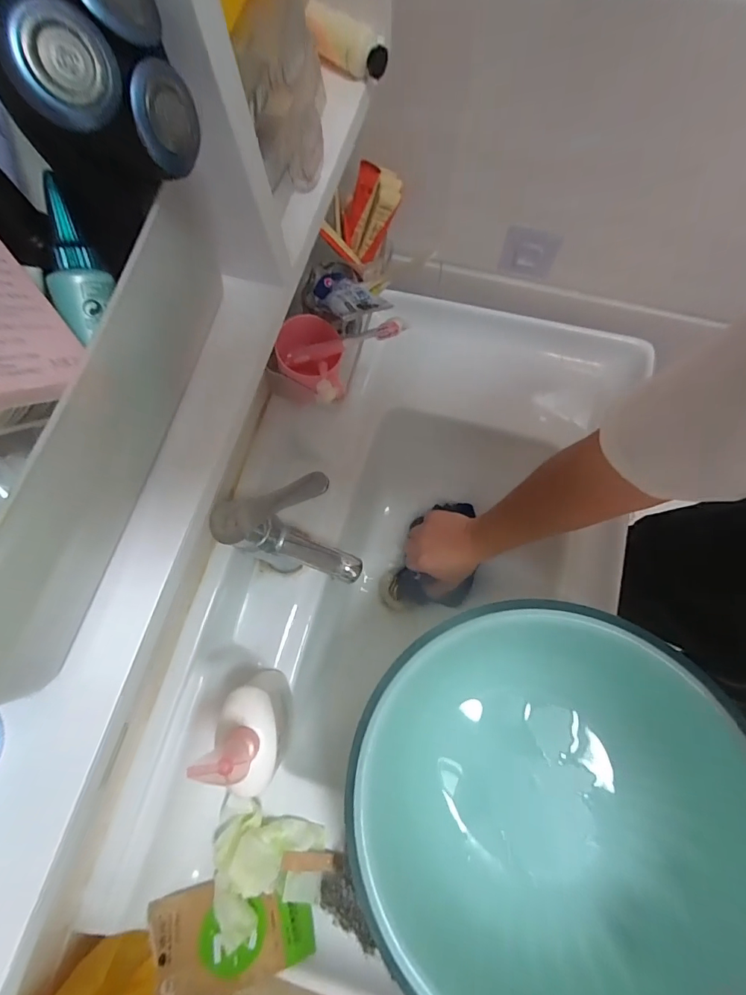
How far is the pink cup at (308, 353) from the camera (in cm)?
52.8
